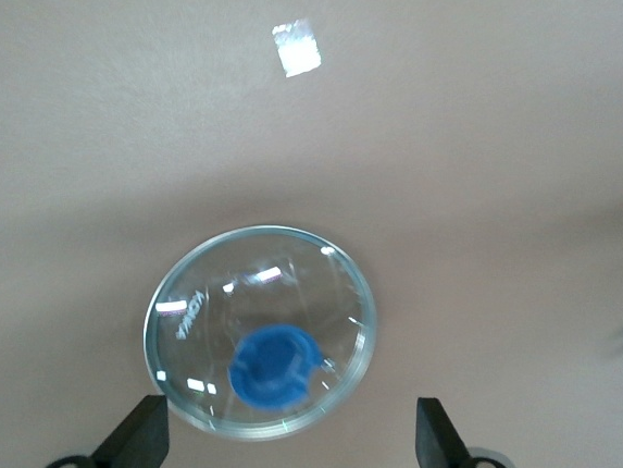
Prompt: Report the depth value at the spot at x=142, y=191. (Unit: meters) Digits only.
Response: 0.277

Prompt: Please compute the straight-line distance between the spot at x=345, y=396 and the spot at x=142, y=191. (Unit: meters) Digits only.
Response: 0.225

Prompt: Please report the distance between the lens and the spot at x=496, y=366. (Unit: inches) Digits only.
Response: 14.8

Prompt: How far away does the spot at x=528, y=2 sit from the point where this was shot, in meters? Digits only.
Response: 0.308

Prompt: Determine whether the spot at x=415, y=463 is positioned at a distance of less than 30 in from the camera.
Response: Yes

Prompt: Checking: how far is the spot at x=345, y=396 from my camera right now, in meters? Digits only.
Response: 0.346

